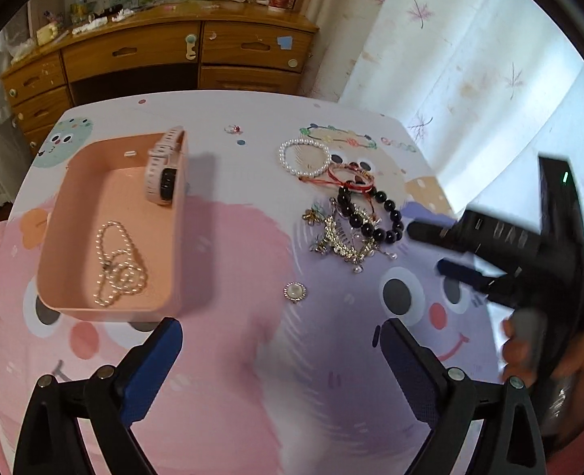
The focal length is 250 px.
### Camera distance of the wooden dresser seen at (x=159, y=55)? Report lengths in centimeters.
52.7 cm.

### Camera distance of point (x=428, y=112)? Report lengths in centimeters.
37.5 cm.

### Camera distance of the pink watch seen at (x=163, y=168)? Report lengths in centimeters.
18.7 cm.

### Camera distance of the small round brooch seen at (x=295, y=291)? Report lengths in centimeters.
22.0 cm.

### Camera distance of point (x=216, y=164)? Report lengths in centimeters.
26.8 cm.

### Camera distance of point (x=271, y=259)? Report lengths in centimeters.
22.9 cm.

